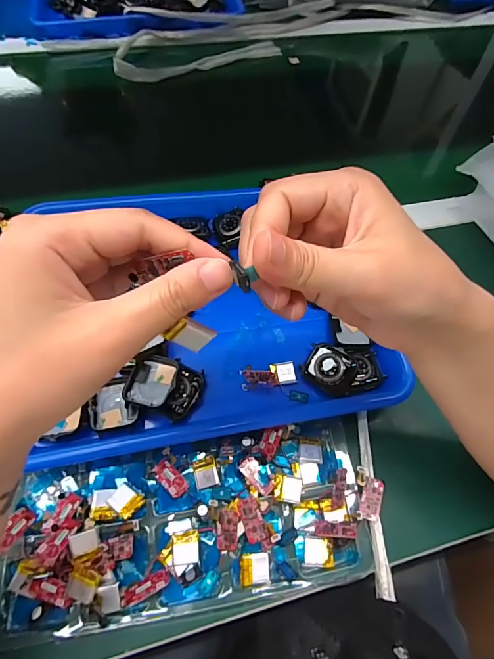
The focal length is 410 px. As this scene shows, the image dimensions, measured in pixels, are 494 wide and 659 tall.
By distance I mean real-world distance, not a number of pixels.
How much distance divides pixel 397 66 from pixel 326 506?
156.8 cm

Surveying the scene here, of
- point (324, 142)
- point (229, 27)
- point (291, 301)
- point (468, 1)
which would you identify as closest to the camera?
point (291, 301)

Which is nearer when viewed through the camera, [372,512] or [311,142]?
[372,512]

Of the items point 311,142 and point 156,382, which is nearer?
point 156,382

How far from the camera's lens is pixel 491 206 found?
416mm

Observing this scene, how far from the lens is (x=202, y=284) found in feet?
0.521

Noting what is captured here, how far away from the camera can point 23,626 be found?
0.279 metres

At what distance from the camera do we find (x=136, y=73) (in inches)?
21.98

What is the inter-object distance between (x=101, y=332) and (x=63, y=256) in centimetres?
3.1

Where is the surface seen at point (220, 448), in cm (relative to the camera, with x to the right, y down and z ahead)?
(-2.0, 9.3, 33.2)

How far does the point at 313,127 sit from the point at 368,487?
7.247 ft

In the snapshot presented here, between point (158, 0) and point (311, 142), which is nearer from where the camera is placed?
point (158, 0)

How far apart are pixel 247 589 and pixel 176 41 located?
71.9 cm

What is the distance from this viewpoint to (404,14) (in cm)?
65.6

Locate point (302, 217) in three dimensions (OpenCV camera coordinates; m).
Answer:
(0.025, -0.050, 0.175)

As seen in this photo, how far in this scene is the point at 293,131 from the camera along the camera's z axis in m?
2.173

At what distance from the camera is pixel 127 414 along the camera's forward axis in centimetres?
32.4

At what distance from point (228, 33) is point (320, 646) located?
0.793m

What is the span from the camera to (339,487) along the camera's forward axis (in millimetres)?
310

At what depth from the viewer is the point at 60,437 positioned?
311 mm

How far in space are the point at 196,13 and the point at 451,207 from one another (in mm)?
494

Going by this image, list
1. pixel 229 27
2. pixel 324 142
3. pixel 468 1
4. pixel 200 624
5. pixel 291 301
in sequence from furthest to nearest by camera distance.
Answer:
pixel 324 142 > pixel 468 1 > pixel 229 27 > pixel 200 624 > pixel 291 301

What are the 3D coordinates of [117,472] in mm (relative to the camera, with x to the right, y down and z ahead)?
(-97, 107, 321)
